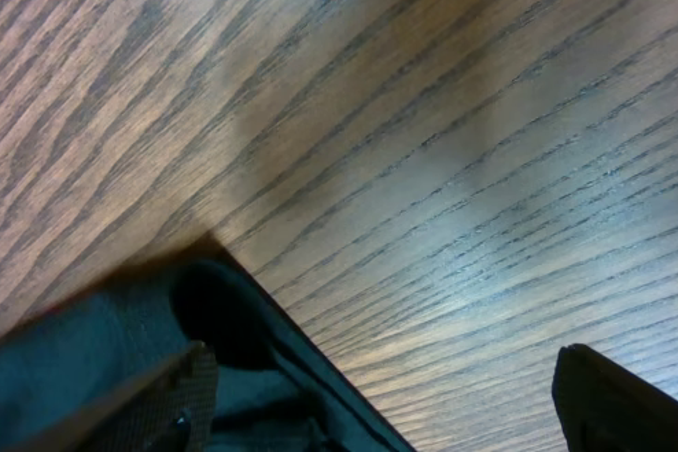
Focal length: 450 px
### How far is the fabric at (293, 408) from where the fingertips are?
The distance separating the fabric at (293, 408) from the fingertips is 94 mm.

